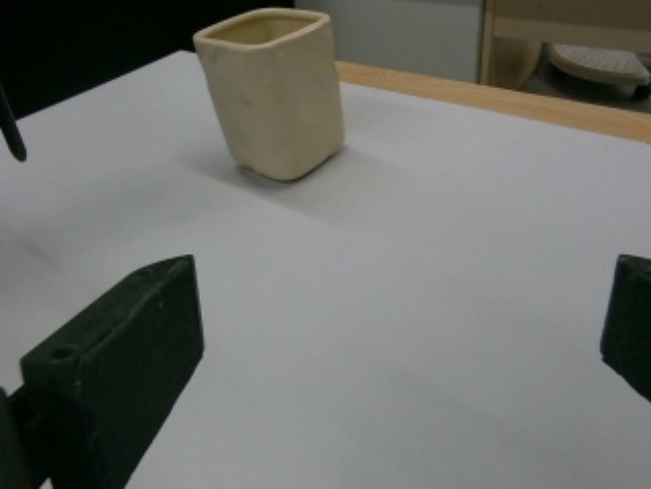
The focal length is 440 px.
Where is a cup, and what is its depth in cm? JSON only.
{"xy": [267, 49], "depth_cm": 28.0}
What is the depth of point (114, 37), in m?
1.03
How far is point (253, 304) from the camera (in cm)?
26.2
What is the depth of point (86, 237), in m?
0.33
